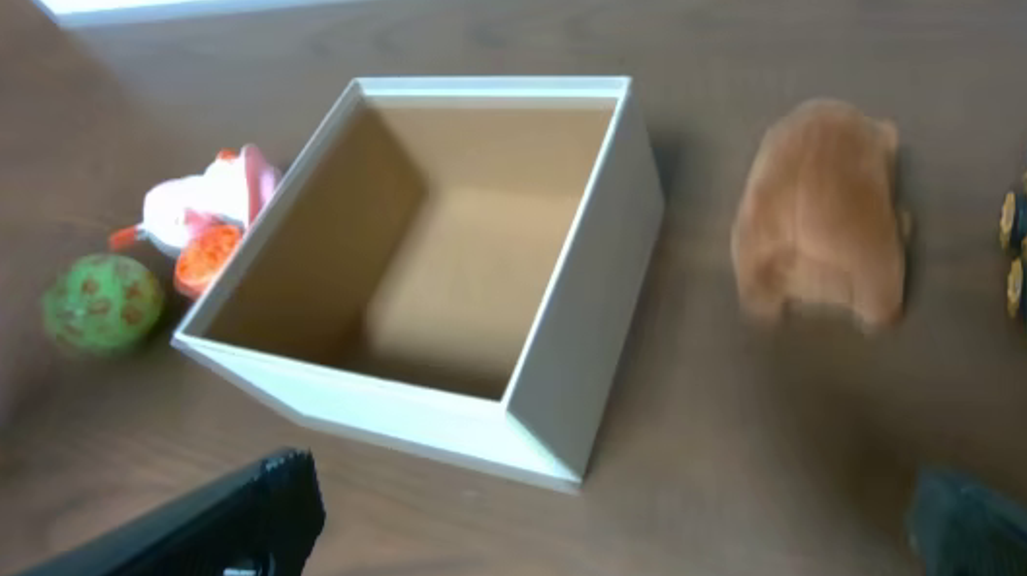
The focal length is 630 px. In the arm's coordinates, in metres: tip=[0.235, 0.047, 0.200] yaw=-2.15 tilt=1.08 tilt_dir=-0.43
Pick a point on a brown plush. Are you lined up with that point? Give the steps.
Brown plush: at (820, 227)
Where the gripper would land if lowered straight down: below the picture
Gap right in the picture ≈ 0.059 m
Gap up in the picture ≈ 0.158 m
Picture right, in the arm's axes = (cos(yaw), sin(yaw)) = (cos(-2.15), sin(-2.15)) = (-0.547, -0.837)
Picture up, in the arm's axes = (-sin(yaw), cos(yaw)) = (0.837, -0.547)
Move = gap right * picture right + gap up * picture up = 0.059 * (-0.547, -0.837) + 0.158 * (0.837, -0.547) = (0.100, -0.136) m
Target = tip + move = (0.235, 0.047) + (0.100, -0.136) = (0.335, -0.089) m
Distance to move = sqrt(0.100^2 + (-0.136)^2) = 0.169 m
Lined up (within 0.02 m)? 0.169 >= 0.02, so no
